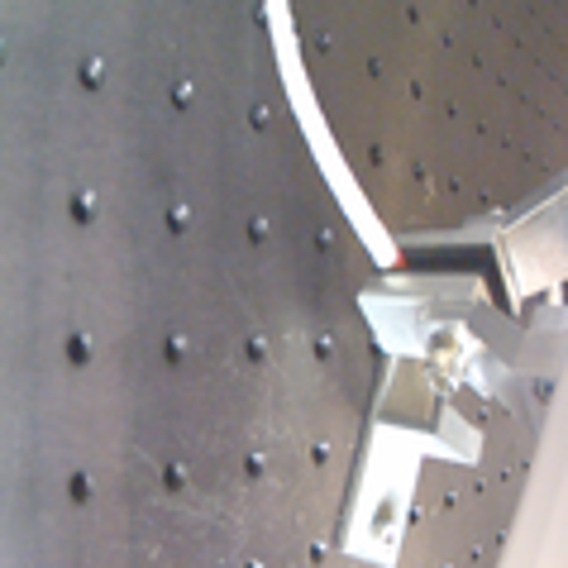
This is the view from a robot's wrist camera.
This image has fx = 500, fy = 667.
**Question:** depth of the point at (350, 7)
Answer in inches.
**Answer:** 6.5 in

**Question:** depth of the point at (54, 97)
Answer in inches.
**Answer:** 4.1 in

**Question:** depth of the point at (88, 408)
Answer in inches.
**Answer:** 4.3 in

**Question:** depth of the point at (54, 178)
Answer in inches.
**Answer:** 4.1 in

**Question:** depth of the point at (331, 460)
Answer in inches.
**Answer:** 6.1 in

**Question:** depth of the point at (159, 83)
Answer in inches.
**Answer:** 4.8 in

